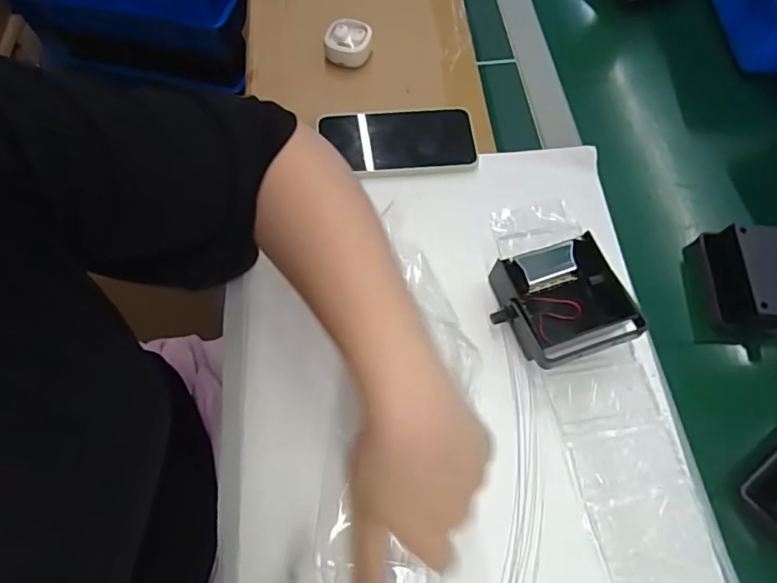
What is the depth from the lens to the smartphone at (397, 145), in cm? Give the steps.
Edges: (322, 136), (472, 128)
Physical size across the line of sight ≈ 14.7 cm
Apparent size = sqrt((472 - 322)^2 + (136 - 128)^2) = 150 px
Focal length ≈ 520 px
Depth = focal length * physical size / apparent size = 520 * 14.7 / 150 = 51.0 cm
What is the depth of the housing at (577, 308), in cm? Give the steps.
Edges: (493, 323), (618, 278)
Physical size across the line of sight ≈ 10.8 cm
Apparent size = sqrt((618 - 493)^2 + (323 - 278)^2) = 133 px
Depth = focal length * physical size / apparent size = 520 * 10.8 / 133 = 42.2 cm
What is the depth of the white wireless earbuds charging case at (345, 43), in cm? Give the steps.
Edges: (348, 18), (348, 69)
Physical size across the line of sight ≈ 5.6 cm
Apparent size = 69 - 18 = 51 px
Depth = focal length * physical size / apparent size = 520 * 5.6 / 51 = 57.1 cm
